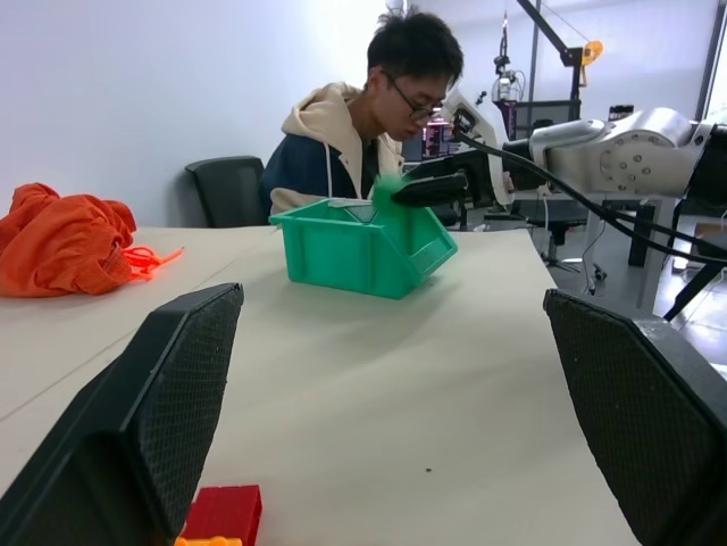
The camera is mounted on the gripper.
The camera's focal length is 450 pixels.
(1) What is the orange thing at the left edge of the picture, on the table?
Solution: A crumpled orange cloth or bag
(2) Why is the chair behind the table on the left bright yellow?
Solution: That chair isn't yellow; it is black.
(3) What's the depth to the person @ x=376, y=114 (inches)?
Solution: 35.8
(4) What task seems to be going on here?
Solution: A robot arm seems to be moving something into or out of a bin on the table.
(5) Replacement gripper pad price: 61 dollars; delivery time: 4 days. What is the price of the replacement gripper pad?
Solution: 61 dollars
